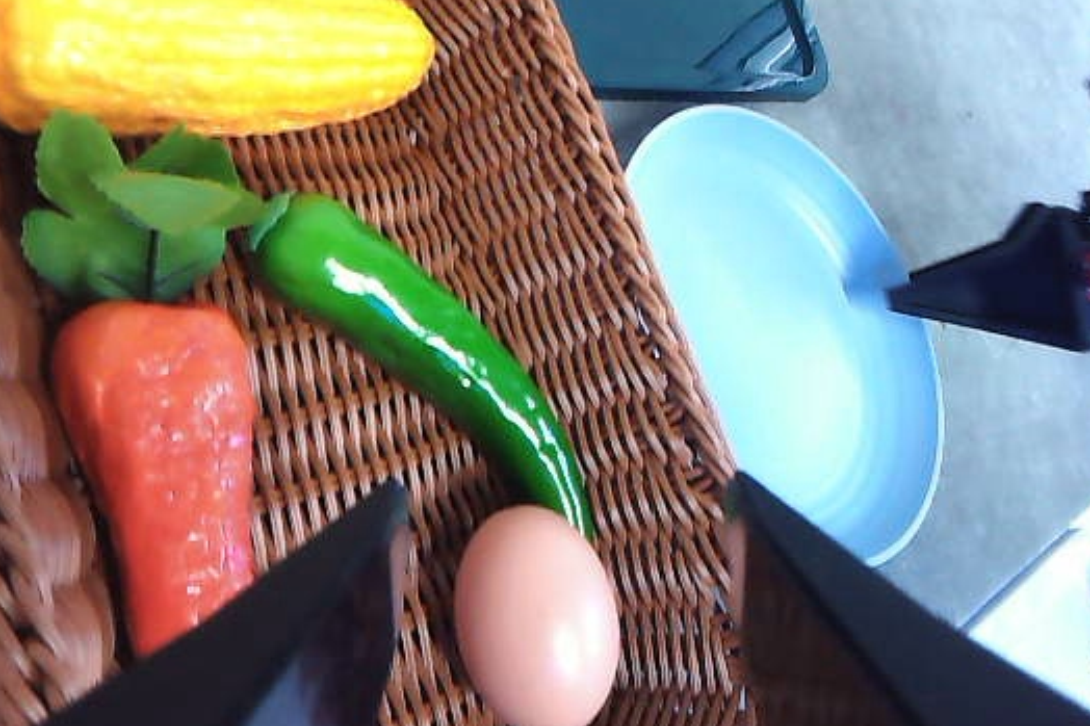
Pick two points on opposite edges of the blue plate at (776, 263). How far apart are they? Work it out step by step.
Physical span ≈ 20.9 cm
Opposite edges: (717, 107), (895, 551)
Span in pixels = √((895 - 717)² + (551 - 107)²) = 478 px
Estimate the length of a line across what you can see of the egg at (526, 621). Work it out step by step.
Physical span ≈ 4.3 cm
Opposite edges: (456, 621), (616, 621)
Span in pixels = 616 - 456 = 160 px
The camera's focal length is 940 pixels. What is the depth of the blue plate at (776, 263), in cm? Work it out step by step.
Distance from the camera = focal length · physical span / span in pixels = 940 · 20.9 / 478 = 41.1 cm
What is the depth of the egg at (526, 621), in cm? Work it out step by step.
Distance from the camera = focal length · physical span / span in pixels = 940 · 4.3 / 160 = 25.3 cm
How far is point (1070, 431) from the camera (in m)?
0.574
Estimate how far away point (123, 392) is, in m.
0.207
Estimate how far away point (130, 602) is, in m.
0.210
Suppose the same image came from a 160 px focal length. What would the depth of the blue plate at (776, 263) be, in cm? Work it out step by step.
Distance from the camera = focal length · physical span / span in pixels = 160 · 20.9 / 478 = 7.0 cm
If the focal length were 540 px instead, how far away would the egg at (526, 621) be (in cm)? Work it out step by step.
Distance from the camera = focal length · physical span / span in pixels = 540 · 4.3 / 160 = 14.5 cm
